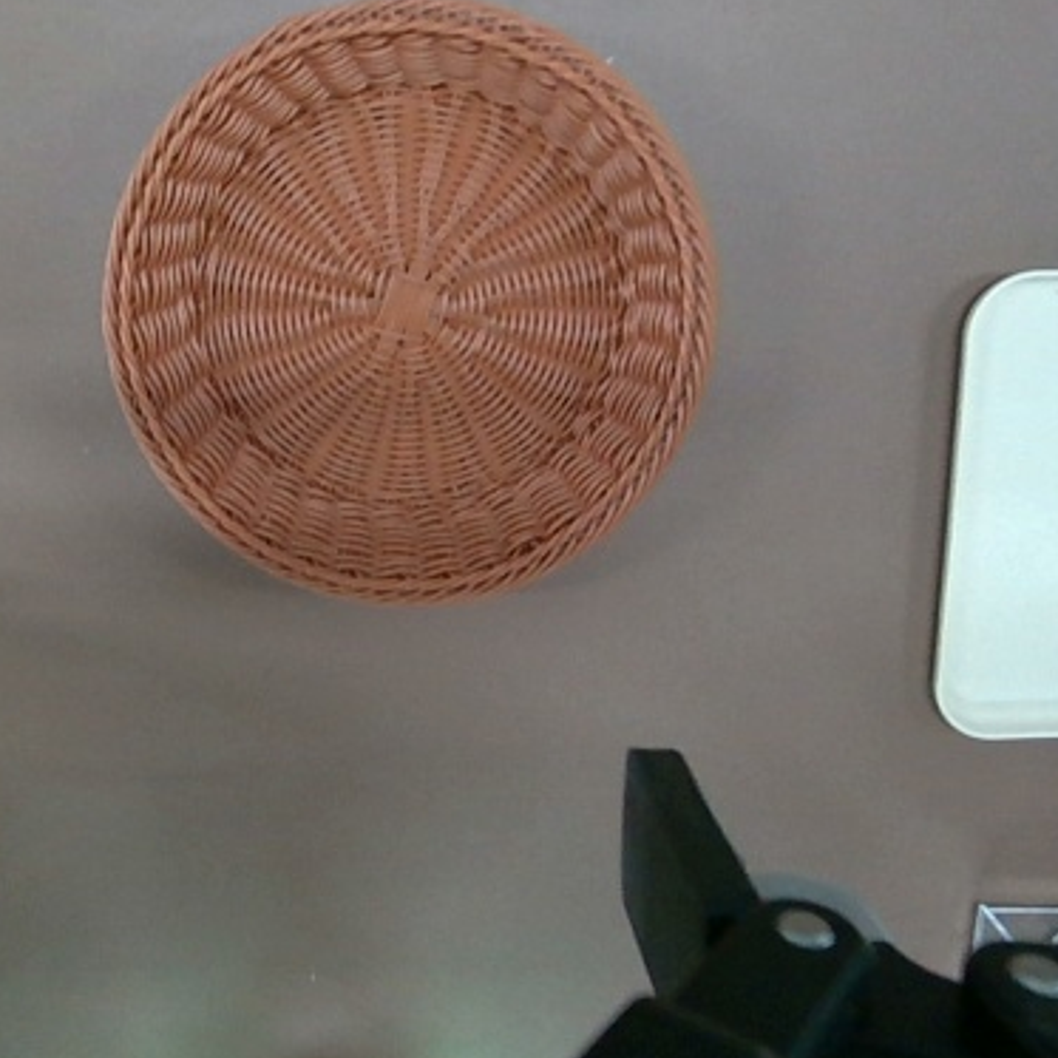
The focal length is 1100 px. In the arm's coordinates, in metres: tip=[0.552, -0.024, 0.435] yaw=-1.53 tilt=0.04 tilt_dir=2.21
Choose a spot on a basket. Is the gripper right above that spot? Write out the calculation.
Basket: pixel (412, 296)
Going straight down, the gripper lands at: (385, 363)
Error right in the image ≈ 0.014 m
Error up in the image ≈ 0.034 m
Image right, in the arm's axes = (cos(yaw), sin(yaw)) = (cos(-1.53), sin(-1.53)) = (0.041, -0.999)
Image up, in the arm's axes = (-sin(yaw), cos(yaw)) = (0.999, 0.041)
Move = error right · image right + error up · image up = 0.014 · (0.041, -0.999) + 0.034 · (0.999, 0.041) = (0.035, -0.013) m
Goal = tip + move = (0.552, -0.024) + (0.035, -0.013) = (0.587, -0.037) m
Distance to move = √(0.035² + (-0.013)²) = 0.037 m
Lined up (within 0.02 m)? 0.037 ≥ 0.02, so no
